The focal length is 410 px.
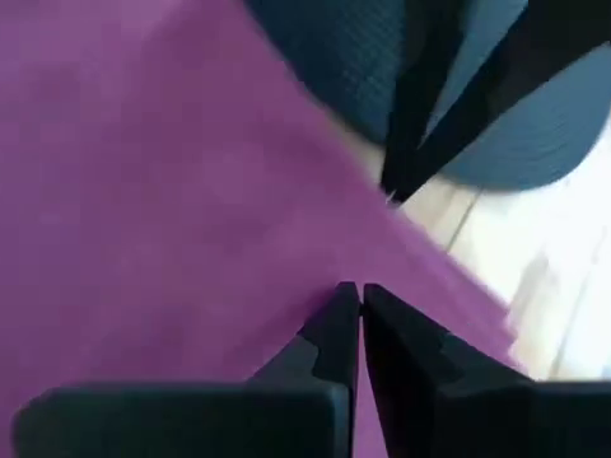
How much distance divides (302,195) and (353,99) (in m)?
0.040

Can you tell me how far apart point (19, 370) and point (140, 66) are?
7.1 centimetres

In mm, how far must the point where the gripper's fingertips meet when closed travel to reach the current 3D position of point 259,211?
38

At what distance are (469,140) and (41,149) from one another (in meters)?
0.101

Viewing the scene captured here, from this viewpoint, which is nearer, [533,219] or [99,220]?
[99,220]

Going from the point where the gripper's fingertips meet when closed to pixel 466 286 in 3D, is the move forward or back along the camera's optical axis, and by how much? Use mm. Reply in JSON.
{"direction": "forward", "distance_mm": 46}

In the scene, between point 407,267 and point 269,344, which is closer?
point 269,344

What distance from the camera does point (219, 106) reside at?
10.9 cm

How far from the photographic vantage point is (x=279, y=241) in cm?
11.3

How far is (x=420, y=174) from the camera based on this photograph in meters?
0.119

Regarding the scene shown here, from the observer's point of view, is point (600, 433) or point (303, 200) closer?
point (600, 433)

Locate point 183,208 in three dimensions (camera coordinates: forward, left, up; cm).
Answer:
(10.2, 2.9, 0.5)

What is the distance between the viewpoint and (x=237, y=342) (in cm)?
10.4

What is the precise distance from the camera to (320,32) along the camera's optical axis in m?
0.130

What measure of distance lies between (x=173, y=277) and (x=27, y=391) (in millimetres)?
35

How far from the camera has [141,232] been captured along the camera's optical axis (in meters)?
0.096

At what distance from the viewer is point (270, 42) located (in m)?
0.122

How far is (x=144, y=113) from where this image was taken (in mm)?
100

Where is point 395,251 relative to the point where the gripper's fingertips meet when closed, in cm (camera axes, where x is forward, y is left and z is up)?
(2.6, -1.3, 1.3)

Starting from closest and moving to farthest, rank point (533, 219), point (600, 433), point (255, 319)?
point (600, 433) < point (255, 319) < point (533, 219)

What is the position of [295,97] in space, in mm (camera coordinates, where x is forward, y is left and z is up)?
(122, 3, 39)

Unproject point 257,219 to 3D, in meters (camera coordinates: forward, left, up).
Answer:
(0.111, 0.013, 0.003)

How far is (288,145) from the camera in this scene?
0.118 metres

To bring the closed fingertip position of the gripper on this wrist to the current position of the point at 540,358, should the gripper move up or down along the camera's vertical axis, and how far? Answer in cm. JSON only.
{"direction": "down", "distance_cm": 4.1}

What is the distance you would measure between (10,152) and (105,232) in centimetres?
2.3

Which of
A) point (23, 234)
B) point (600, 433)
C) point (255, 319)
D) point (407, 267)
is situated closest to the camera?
point (600, 433)
